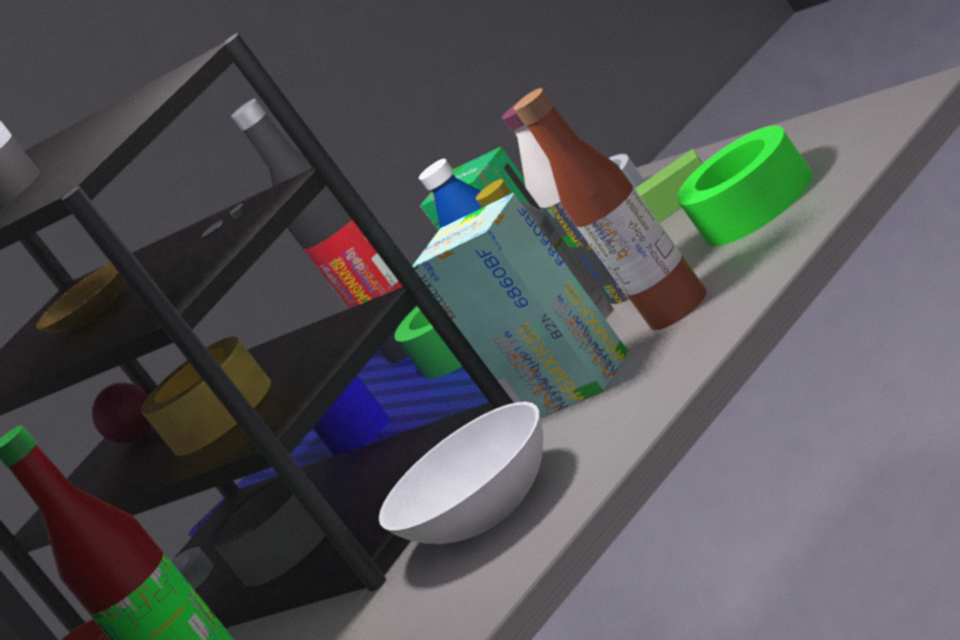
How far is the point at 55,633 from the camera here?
4.974 metres

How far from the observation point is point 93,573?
207.6 centimetres

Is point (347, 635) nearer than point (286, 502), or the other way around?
point (347, 635)

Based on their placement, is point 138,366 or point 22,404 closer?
point 22,404

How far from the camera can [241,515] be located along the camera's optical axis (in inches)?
94.78

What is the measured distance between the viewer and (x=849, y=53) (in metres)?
5.652

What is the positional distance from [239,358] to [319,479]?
8.78 inches

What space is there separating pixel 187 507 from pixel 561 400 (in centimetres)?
295.1

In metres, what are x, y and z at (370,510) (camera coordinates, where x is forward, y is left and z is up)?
(2.335, 0.096, -0.167)

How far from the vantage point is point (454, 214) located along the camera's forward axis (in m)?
2.479

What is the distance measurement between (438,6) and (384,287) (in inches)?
118.37

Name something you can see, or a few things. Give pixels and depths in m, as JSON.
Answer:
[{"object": "bowl", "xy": [83, 301], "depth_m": 2.402}]

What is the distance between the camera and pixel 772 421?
4.247 m

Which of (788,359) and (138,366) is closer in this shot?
(138,366)

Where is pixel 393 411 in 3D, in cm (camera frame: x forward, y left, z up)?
(259.3, 8.4, -8.9)

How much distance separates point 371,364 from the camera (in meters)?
2.776

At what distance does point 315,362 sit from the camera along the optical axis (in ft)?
7.591

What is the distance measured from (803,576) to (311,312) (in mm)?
1867
